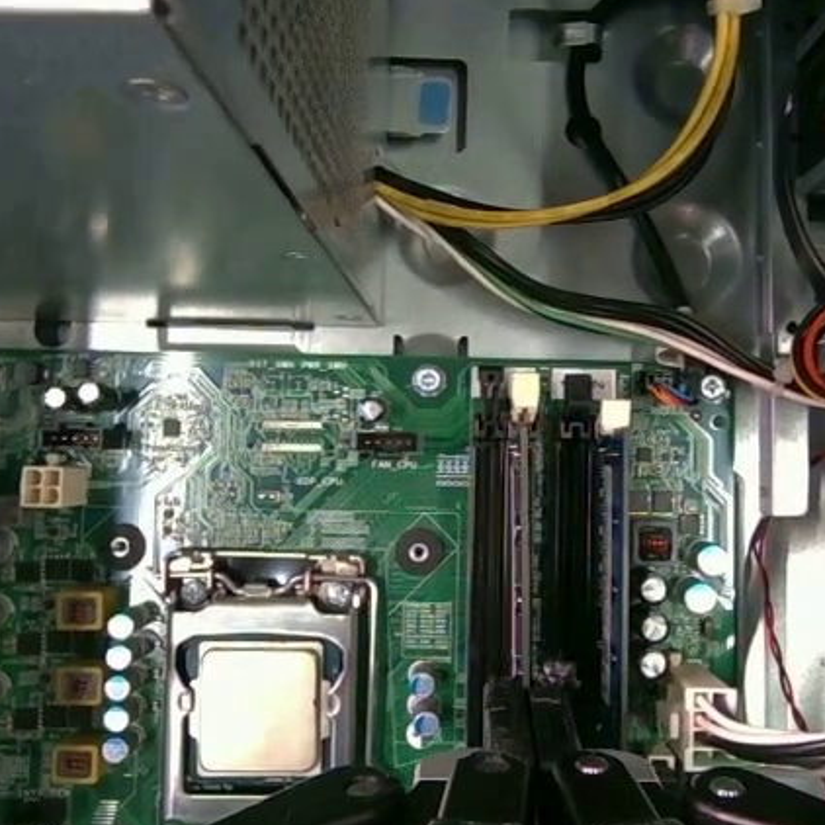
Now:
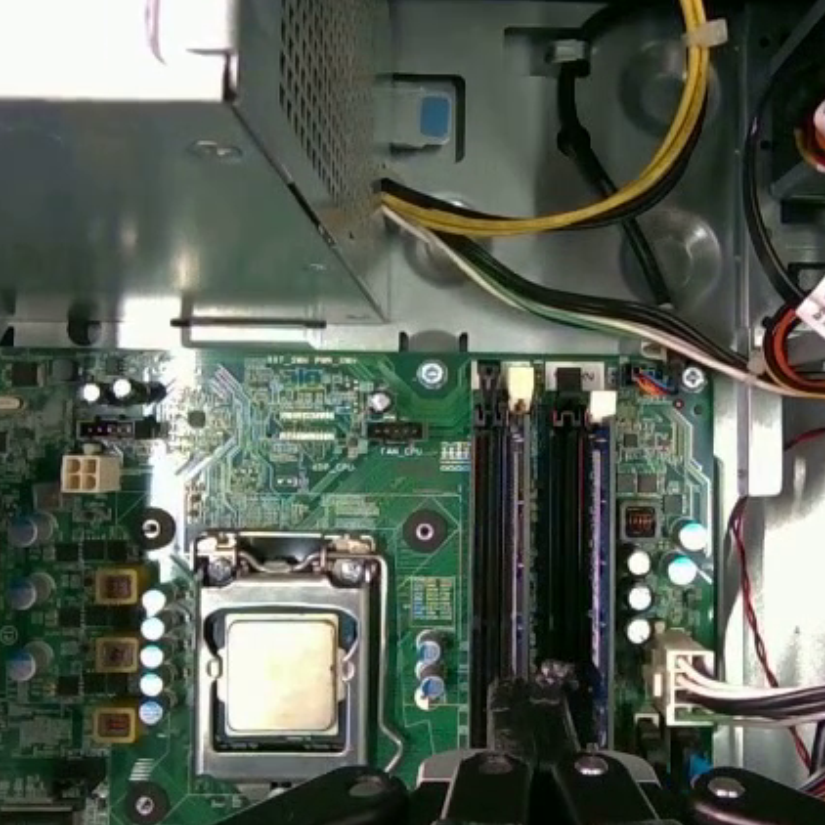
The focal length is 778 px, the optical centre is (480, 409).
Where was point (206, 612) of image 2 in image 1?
[178, 639]
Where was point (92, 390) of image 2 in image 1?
[57, 394]
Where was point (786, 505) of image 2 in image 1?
[812, 526]
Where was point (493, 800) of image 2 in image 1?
on the gripper
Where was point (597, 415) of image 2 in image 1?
[608, 426]
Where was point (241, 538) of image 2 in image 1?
[218, 558]
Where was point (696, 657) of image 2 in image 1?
[717, 695]
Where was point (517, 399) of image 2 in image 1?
[520, 409]
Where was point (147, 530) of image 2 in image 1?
[116, 549]
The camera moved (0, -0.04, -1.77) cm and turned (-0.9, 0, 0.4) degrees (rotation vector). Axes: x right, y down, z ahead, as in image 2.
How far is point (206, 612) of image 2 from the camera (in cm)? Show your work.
Match in image 1: (178, 639)
Lens distortion: small
Without the rotation = (178, 639) rotated by (0.9, 0, -0.4) degrees = (181, 628)
Parallax in x = 181 − 206 = -25 px
Pixels from centre = 181 − 480 = -299 px
Depth = (focal length × move right − pixels from centre × move ahead) / parallax = (778 × 0 − (-299) × (-1.77)) / (-25) = (0 − 529.23) / (-25) = -529.23 / (-25) = 21.2 cm
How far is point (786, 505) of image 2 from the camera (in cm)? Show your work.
Match in image 1: (812, 526)
Lens distortion: small
Without the rotation = (812, 526) rotated by (0.9, 0, -0.4) degrees = (812, 511)
Parallax in x = 812 − 786 = 26 px
Pixels from centre = 812 − 480 = 332 px
Depth = (focal length × move right − pixels from centre × move ahead) / parallax = (778 × 0 − 332 × (-1.77)) / 26 = (0 − (-587.64)) / 26 = 587.64 / 26 = 22.6 cm
